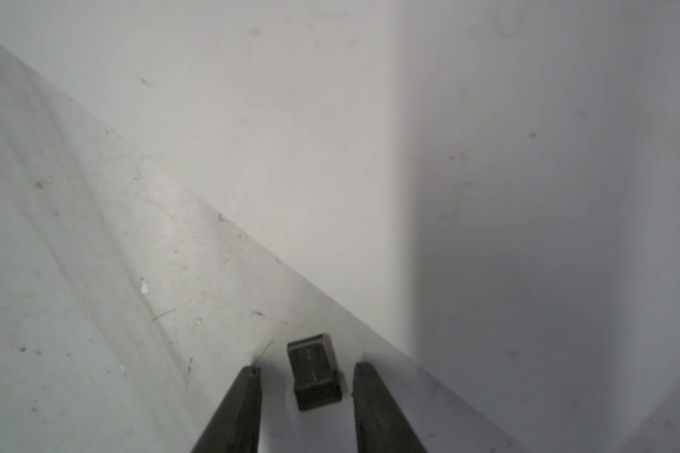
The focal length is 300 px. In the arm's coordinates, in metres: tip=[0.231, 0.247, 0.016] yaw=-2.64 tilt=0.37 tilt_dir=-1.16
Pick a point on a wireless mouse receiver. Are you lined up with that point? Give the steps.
Wireless mouse receiver: pixel (315, 372)
Going straight down, the gripper lands at: (306, 381)
Gap right in the image ≈ 0.003 m
Gap up in the image ≈ 0.003 m
Image right, in the arm's axes = (cos(yaw), sin(yaw)) = (cos(-2.64), sin(-2.64)) = (-0.877, -0.481)
Image up, in the arm's axes = (-sin(yaw), cos(yaw)) = (0.481, -0.877)
Move = gap right * image right + gap up * image up = 0.003 * (-0.877, -0.481) + 0.003 * (0.481, -0.877) = (-0.001, -0.004) m
New position = tip + move = (0.231, 0.247) + (-0.001, -0.004) = (0.230, 0.243) m
Distance to move = sqrt((-0.001)^2 + (-0.004)^2) = 0.004 m
Lined up (within 0.02 m)? 0.004 < 0.02, so yes
